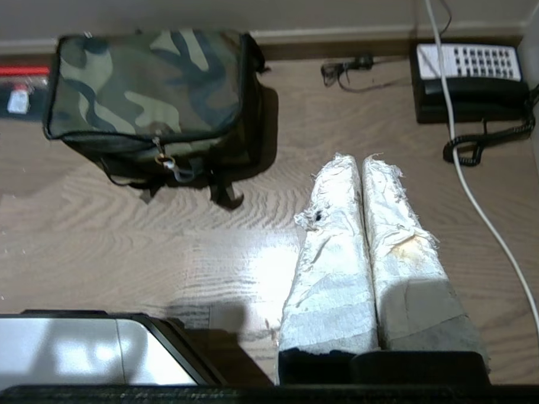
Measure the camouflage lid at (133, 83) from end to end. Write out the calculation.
True size ~ 30.4 cm
Edges: (57, 83), (239, 84)
Apparent size = sqrt((239 - 57)**2 + (84 - 83)**2) = 182 px
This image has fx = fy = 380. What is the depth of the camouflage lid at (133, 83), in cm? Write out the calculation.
Depth = focal length * true size / apparent size = 380 * 30.4 / 182 = 63.5 cm
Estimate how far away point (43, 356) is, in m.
0.407
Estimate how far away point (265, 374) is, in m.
0.633
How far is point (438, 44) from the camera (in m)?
0.735
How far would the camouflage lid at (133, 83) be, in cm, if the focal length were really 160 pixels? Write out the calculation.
Depth = focal length * true size / apparent size = 160 * 30.4 / 182 = 26.7 cm
